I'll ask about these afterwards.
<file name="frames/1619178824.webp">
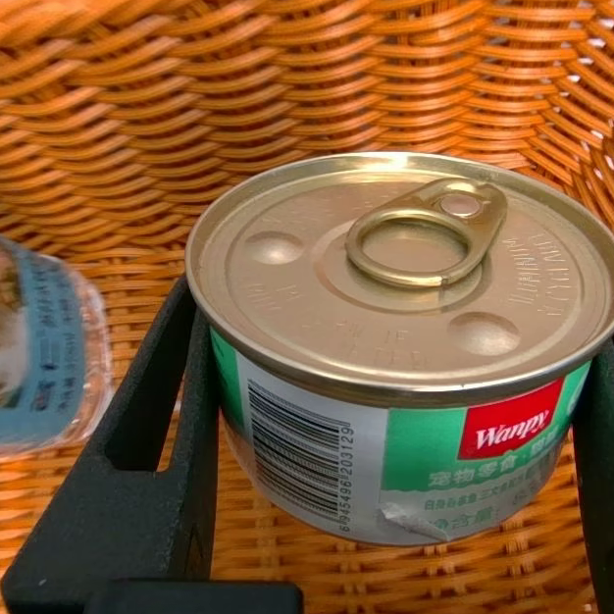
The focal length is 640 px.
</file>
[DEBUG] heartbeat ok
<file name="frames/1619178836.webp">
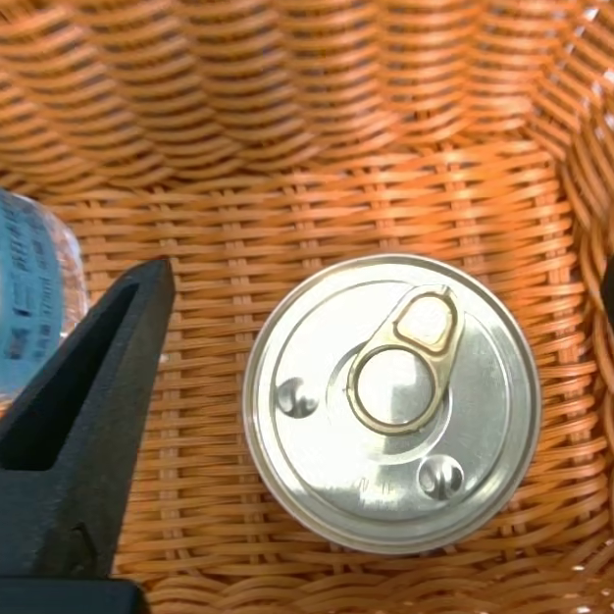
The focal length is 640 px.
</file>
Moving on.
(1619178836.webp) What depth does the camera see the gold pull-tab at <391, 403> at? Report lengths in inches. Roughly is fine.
Around 6 in
